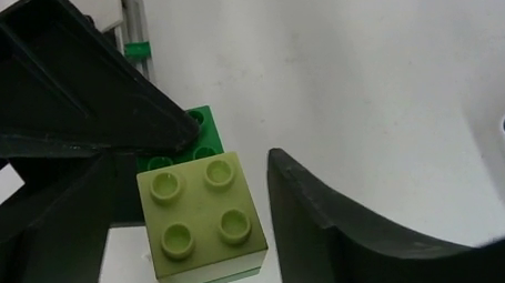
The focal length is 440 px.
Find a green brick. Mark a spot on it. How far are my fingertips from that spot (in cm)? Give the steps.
Where the fingertips would meet: at (191, 159), depth ≈ 14.9 cm
Green brick: at (205, 232), depth ≈ 11.9 cm
Ahead = object depth - fingertip depth = 11.9 - 14.9 = -3.0 cm
Right of the fingertips ≈ 0.5 cm
Down from the fingertips ≈ 1.6 cm
Total distance = √(ahead² + right² + down²) = √((-3.0)² + 0.5² + 1.6²) = 3.4 cm
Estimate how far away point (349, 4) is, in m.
0.40
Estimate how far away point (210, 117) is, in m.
0.16
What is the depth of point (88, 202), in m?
0.12
